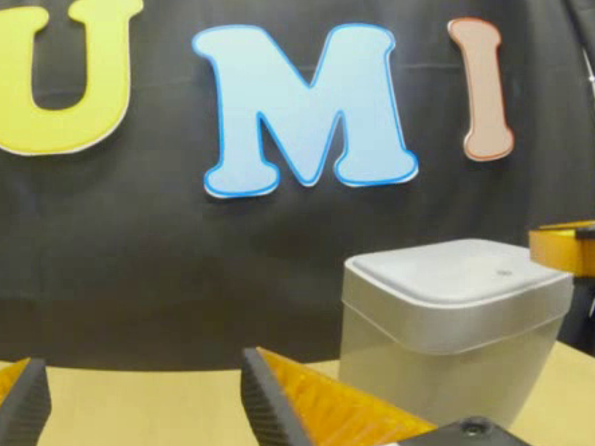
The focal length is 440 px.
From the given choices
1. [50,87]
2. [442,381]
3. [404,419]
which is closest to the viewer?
[404,419]

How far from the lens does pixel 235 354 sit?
2.588 feet

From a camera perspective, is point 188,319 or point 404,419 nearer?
point 404,419

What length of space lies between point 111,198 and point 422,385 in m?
0.59

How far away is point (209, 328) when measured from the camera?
76.7cm

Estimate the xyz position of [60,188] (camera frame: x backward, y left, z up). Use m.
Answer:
(-0.668, 0.413, 0.065)

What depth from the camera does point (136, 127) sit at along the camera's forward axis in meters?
0.69

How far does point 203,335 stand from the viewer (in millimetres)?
767

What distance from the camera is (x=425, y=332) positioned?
0.36 meters

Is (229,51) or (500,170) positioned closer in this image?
(229,51)

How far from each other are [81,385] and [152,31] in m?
0.77

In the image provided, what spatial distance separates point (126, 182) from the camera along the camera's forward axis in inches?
27.40

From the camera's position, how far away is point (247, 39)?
27.95 inches

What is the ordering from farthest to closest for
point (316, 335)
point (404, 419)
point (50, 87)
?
point (316, 335) > point (50, 87) > point (404, 419)

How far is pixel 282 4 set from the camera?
731 mm

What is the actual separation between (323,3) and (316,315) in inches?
26.58

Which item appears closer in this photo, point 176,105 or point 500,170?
point 176,105

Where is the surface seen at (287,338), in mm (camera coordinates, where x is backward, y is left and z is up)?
(-803, 6, -248)

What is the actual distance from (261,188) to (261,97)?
0.18m

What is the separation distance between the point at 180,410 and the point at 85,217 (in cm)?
42.2

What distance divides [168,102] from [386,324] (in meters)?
0.55

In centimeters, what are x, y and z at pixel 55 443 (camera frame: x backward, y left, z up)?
(-47.7, 30.3, -38.4)

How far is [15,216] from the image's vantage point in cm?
65.0
